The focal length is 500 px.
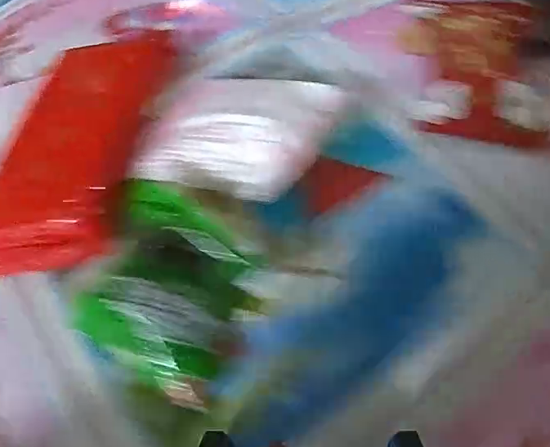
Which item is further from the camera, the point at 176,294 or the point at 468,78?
the point at 468,78

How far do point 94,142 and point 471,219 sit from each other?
0.410ft

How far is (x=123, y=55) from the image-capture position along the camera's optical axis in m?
0.183

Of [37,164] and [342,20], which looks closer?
[37,164]

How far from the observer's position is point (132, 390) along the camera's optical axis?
0.130 m

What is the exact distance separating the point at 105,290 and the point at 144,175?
46 millimetres

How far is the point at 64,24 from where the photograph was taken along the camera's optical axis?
235mm

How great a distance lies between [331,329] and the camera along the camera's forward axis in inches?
5.37

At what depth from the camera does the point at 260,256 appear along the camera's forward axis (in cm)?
15.0

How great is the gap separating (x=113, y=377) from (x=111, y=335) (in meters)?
0.016

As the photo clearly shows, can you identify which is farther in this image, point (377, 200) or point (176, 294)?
point (377, 200)

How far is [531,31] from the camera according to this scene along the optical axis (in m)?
0.189

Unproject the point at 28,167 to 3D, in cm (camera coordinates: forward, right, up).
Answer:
(15.5, -8.3, 2.1)

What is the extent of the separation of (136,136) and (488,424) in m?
0.142

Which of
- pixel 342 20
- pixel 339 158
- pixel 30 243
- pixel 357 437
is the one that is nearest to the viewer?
pixel 357 437

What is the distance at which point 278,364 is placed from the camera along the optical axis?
13.2 centimetres

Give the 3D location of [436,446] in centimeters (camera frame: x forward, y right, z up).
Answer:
(11.6, 4.2, -5.7)

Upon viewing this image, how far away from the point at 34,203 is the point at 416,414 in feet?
0.423

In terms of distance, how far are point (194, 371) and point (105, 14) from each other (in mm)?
196

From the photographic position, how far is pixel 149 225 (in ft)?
0.449

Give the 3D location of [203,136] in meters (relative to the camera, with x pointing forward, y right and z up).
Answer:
(0.154, -0.022, 0.027)

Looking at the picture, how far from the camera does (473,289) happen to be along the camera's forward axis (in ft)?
0.462

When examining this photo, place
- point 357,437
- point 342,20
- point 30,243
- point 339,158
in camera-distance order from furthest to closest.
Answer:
point 342,20
point 339,158
point 30,243
point 357,437
